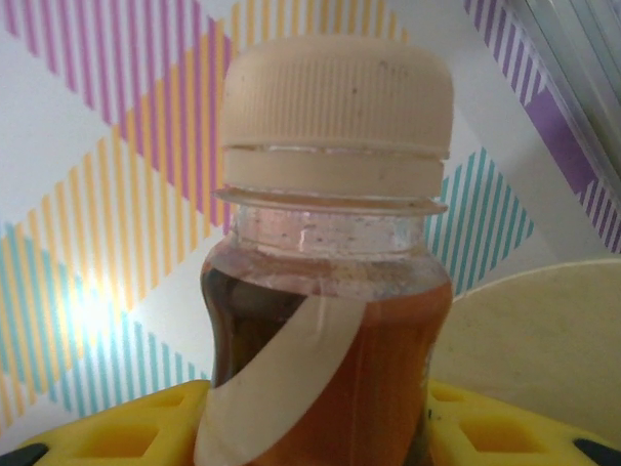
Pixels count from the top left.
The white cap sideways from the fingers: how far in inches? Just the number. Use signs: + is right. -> 0.3
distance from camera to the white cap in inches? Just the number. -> 2.3
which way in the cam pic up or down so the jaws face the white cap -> up
